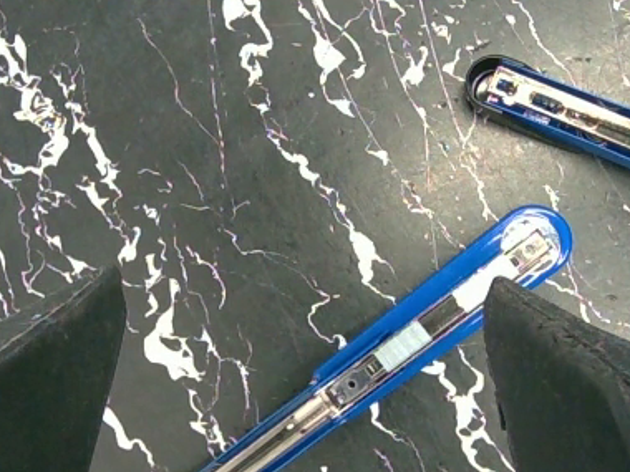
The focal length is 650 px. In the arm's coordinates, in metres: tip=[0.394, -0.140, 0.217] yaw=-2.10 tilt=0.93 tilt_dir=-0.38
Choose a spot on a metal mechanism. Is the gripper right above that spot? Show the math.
Metal mechanism: pixel (347, 386)
Spot straight below the gripper: (378, 261)
Offset right in the image ≈ -0.013 m
Offset up in the image ≈ -0.062 m
Image right, in the arm's axes = (cos(yaw), sin(yaw)) = (cos(-2.10), sin(-2.10)) = (-0.505, -0.863)
Image up, in the arm's axes = (-sin(yaw), cos(yaw)) = (0.863, -0.505)
Move = offset right · image right + offset up · image up = -0.013 · (-0.505, -0.863) + (-0.062) · (0.863, -0.505) = (-0.047, 0.043) m
Target = tip + move = (0.394, -0.140) + (-0.047, 0.043) = (0.347, -0.097) m
Length of the move = √((-0.047)² + 0.043²) = 0.064 m
Lined up (within 0.02 m)? 0.064 ≥ 0.02, so no
